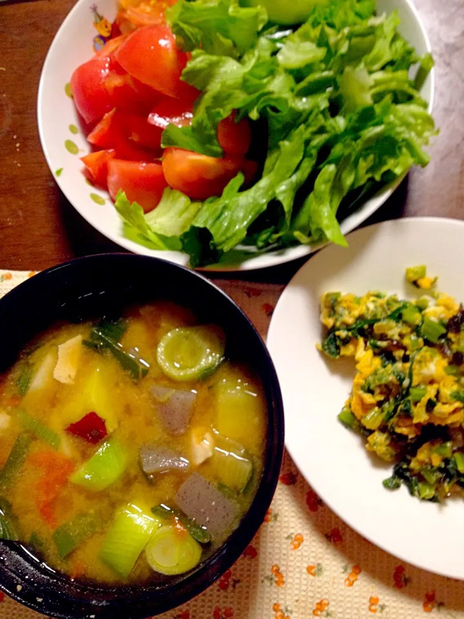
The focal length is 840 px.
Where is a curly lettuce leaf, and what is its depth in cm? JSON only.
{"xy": [239, 206], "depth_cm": 36.8}
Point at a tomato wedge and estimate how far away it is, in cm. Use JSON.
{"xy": [202, 172], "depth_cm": 37.9}
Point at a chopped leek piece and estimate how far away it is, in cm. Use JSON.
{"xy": [127, 538], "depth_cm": 35.1}
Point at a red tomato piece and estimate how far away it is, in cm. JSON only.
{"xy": [107, 89], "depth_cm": 39.0}
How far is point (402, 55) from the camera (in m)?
0.370
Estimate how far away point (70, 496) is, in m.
0.360
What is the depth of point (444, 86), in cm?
40.8
